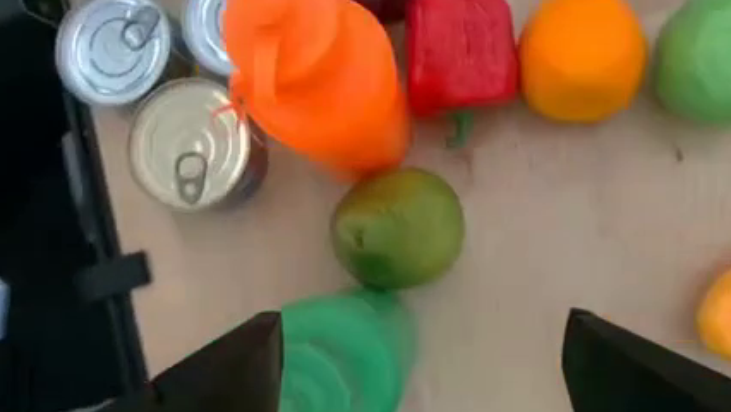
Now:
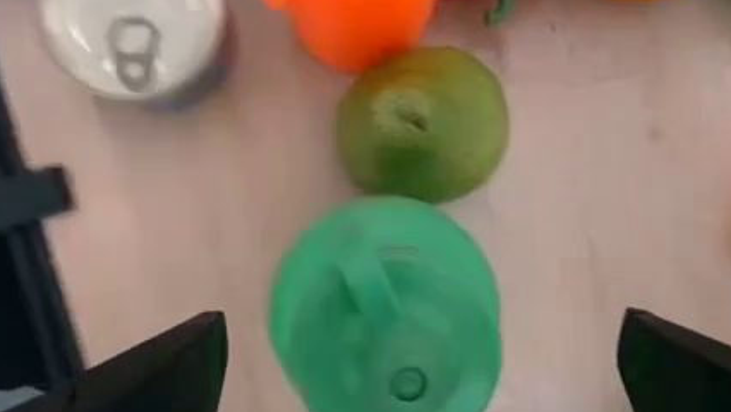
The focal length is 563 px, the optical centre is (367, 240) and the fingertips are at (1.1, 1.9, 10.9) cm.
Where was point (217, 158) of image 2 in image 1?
[253, 247]
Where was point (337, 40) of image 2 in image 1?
[327, 169]
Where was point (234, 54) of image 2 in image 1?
[265, 172]
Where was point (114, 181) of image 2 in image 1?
[179, 263]
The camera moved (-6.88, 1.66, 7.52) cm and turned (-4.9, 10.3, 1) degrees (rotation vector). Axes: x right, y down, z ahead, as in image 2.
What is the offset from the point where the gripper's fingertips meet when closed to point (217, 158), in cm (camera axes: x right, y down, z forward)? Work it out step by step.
Same point in image 1: (253, 247)
Lens distortion: small
With the camera's turn undone = (253, 247) rotated by (4.9, -10.3, -1) degrees = (142, 201)
Parallax in x = 142 - 217 = -75 px
Pixels from centre = 142 - 367 = -225 px
Depth = (focal length · move right - pixels from centre · move ahead) / parallax = (563 · (-6.88) - (-225) · 7.52) / (-75) = (-3873.44 - (-1692)) / (-75) = -2181.44 / (-75) = 29.1 cm
Right of the camera = (x - centre x) · depth / focal length = (217 - 367) · 29.1 / 563 = -7.8 cm
Down from the camera = (y - centre y) · depth / focal length = (158 - 240) · 29.1 / 563 = -4.2 cm
From the fingertips = (right, down, depth) - fingertips = (-7.8, -4.2, 29.1) - (1.1, 1.9, 10.9) = (-8.9, -6.1, 18.2) cm
Between the fingers? no
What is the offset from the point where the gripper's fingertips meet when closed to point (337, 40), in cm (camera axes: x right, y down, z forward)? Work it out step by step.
Same point in image 1: (327, 169)
Lens distortion: small
With the camera's turn undone = (327, 169) rotated by (4.9, -10.3, -1) degrees = (220, 118)
Parallax in x = 220 - 337 = -117 px
Pixels from centre = 220 - 367 = -147 px
Depth = (focal length · move right - pixels from centre · move ahead) / parallax = (563 · (-6.88) - (-147) · 7.52) / (-117) = (-3873.44 - (-1105.44)) / (-117) = -2768 / (-117) = 23.7 cm
Right of the camera = (x - centre x) · depth / focal length = (337 - 367) · 23.7 / 563 = -1.3 cm
Down from the camera = (y - centre y) · depth / focal length = (40 - 240) · 23.7 / 563 = -8.4 cm
From the fingertips = (right, down, depth) - fingertips = (-1.3, -8.4, 23.7) - (1.1, 1.9, 10.9) = (-2.4, -10.3, 12.8) cm
Between the fingers? no
